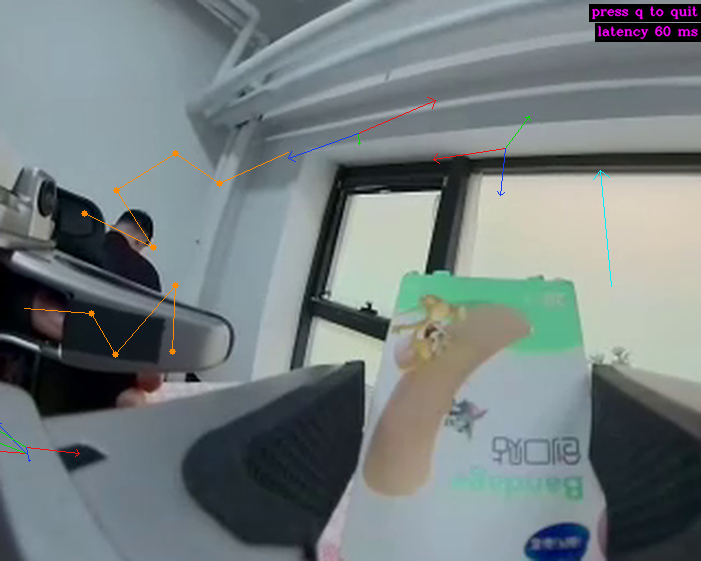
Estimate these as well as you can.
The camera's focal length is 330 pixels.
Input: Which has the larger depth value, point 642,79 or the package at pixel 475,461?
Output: Point 642,79
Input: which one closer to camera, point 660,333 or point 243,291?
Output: Point 660,333
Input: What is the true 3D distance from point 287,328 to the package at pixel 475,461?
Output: Roughly 2.12 metres
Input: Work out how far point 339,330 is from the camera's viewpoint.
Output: Roughly 2.02 metres
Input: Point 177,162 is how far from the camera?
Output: Roughly 2.38 metres
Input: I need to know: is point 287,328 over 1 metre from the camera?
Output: Yes
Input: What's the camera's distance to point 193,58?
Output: Roughly 2.22 metres
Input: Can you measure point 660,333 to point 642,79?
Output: Roughly 0.92 metres
